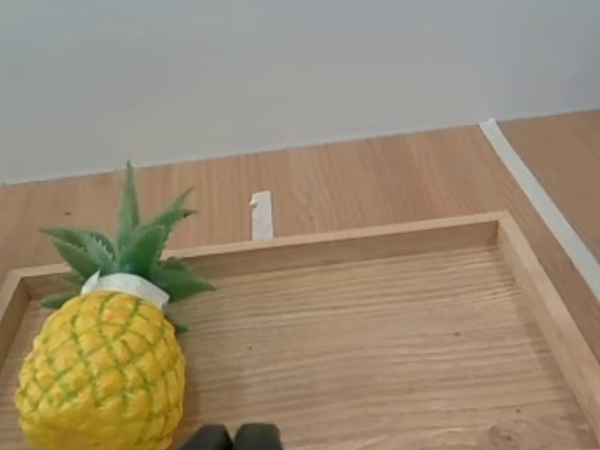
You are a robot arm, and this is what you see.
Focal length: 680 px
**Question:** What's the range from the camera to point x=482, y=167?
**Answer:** 43.8 cm

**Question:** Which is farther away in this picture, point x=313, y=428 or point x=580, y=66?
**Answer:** Point x=580, y=66

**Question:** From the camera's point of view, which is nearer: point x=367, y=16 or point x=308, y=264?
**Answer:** Point x=308, y=264

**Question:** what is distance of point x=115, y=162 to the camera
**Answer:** 49.0 cm

